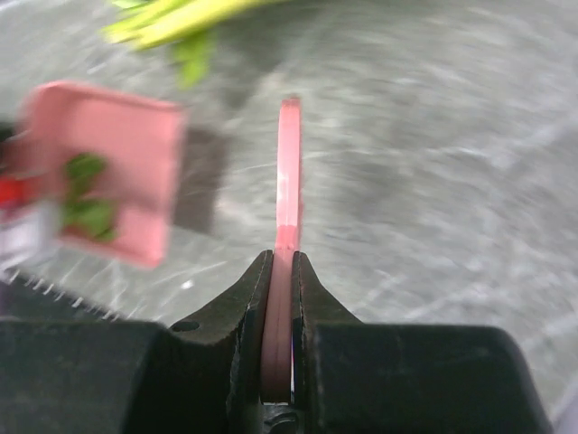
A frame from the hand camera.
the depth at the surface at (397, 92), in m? 0.335 m
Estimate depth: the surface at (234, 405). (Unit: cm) 6.2 cm
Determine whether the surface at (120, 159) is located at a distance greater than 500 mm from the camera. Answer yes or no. No
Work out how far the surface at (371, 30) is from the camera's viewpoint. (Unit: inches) 12.8 in
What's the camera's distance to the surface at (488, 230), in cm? 35.3 cm
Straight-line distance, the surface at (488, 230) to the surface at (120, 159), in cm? 35.4 cm
